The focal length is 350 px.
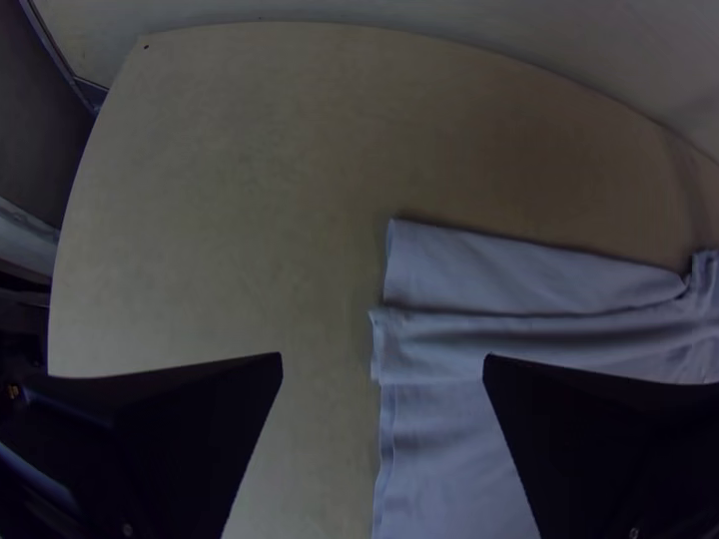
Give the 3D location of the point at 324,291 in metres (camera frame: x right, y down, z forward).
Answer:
(-0.026, 0.017, 0.257)

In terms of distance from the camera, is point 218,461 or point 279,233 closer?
point 218,461

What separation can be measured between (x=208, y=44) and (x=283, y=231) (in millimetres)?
253

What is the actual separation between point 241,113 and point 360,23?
195 mm

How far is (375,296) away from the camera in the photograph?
26.1cm

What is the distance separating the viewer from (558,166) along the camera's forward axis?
1.077 ft

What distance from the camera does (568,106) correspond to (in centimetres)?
36.8

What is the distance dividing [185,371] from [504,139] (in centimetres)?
35.6

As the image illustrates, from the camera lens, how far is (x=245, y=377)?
81mm

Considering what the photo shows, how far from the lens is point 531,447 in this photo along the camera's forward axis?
69 millimetres

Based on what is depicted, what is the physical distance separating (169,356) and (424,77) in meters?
0.36

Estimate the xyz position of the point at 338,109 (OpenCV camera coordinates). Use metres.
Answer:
(-0.022, -0.149, 0.297)

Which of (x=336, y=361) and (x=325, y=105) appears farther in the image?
(x=325, y=105)

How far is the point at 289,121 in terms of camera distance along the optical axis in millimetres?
287

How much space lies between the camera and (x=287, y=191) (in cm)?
27.1

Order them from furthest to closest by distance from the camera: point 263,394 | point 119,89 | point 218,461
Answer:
point 119,89, point 263,394, point 218,461

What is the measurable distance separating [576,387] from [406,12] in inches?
16.44

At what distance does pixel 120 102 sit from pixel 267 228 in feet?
0.78

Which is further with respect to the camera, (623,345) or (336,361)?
(623,345)

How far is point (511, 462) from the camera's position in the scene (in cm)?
23.5

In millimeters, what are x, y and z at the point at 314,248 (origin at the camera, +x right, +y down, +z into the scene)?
(-35, -16, 263)

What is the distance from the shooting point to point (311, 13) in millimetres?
322

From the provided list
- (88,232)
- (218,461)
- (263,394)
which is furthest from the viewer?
(88,232)
